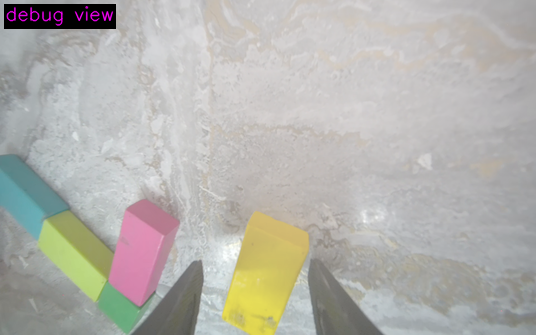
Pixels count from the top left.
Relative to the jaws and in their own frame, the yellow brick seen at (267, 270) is 0.4 centimeters right, 0.3 centimeters up and 0.1 centimeters back.
